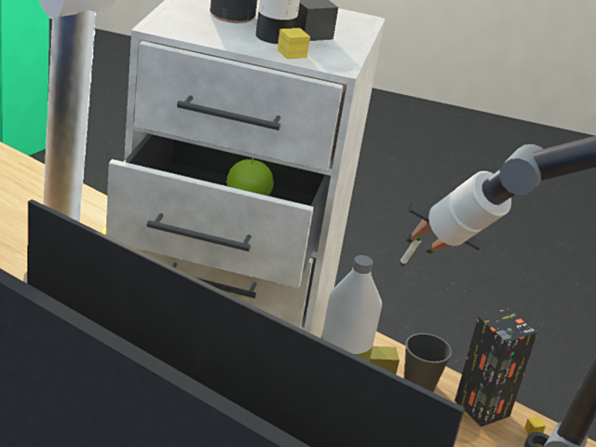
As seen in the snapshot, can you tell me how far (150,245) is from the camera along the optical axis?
1570 millimetres

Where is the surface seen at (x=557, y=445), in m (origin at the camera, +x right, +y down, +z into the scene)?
(0.403, 0.345, 1.597)

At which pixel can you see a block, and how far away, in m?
(535, 425), 1.805 m

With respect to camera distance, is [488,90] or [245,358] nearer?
[245,358]

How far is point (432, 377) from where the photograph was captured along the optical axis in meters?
1.839

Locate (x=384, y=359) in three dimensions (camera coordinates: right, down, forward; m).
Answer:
(0.155, 0.246, 1.855)

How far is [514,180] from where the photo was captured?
1409 millimetres

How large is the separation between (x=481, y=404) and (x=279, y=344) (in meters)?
0.739

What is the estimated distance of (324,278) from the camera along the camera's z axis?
1.753 metres

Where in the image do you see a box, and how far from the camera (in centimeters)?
(494, 366), 175.5 centimeters

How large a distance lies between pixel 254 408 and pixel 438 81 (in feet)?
11.654

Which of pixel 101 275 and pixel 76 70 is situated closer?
pixel 101 275

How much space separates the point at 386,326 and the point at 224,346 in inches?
76.85

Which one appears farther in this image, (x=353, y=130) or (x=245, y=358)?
(x=353, y=130)

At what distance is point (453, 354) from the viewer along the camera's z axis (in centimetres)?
305.9

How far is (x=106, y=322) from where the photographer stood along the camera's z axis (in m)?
1.318

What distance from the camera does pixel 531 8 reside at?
4.369 meters

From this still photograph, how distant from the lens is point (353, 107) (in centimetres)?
154.7

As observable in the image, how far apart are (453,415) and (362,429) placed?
122 mm
